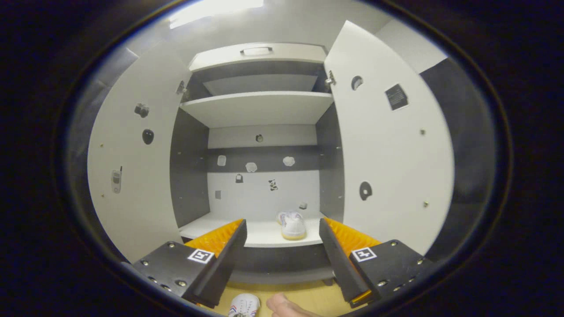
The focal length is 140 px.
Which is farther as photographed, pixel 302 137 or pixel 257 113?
pixel 302 137

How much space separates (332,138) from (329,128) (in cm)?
5.2

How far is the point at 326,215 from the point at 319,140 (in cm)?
36.3

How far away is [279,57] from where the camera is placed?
37.9cm

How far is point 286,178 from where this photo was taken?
61.3cm

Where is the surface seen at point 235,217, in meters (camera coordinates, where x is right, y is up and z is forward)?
(-0.216, -0.285, 0.569)

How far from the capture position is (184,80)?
0.33 meters

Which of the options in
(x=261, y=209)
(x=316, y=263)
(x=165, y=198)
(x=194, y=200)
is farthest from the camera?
(x=261, y=209)

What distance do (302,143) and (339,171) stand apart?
275 mm

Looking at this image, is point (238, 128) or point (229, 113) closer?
point (229, 113)

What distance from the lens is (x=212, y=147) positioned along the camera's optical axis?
0.60 meters

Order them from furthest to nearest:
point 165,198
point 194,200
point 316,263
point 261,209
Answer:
1. point 261,209
2. point 194,200
3. point 316,263
4. point 165,198

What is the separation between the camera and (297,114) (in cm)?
53.2

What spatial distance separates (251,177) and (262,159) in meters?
0.10

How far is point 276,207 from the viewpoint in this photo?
1.944ft

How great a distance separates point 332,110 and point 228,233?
48.2cm

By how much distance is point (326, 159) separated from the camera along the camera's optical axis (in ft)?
1.70

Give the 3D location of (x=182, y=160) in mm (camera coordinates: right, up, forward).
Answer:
(-368, 8, 424)

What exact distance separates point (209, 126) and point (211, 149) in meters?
0.13

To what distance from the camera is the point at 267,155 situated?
620 millimetres

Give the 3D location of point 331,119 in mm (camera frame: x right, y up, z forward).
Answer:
(168, 168, 451)

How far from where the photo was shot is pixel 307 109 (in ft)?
1.61

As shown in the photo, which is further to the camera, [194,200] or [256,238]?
[194,200]
